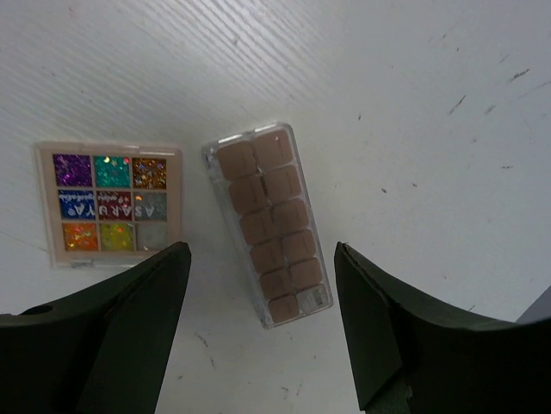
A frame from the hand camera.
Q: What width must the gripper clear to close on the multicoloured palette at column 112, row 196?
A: 7.1 cm.
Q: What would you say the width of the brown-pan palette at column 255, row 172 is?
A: 5.1 cm.
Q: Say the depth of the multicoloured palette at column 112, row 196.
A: 18.3 cm.
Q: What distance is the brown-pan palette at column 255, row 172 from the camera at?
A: 18.8 cm.
